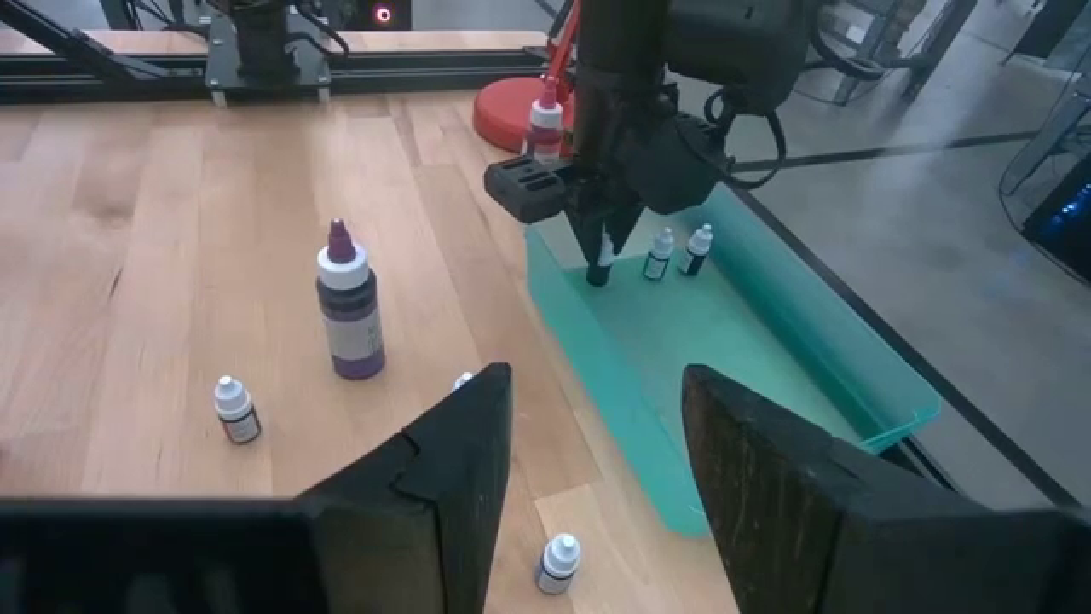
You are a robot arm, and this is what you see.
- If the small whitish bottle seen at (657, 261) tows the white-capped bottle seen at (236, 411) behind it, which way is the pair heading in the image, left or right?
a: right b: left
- a
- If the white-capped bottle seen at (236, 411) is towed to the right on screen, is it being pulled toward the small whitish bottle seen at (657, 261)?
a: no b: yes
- b
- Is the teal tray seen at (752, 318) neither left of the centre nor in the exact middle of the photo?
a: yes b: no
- a
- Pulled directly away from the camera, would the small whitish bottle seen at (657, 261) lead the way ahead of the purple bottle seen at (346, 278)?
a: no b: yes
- b
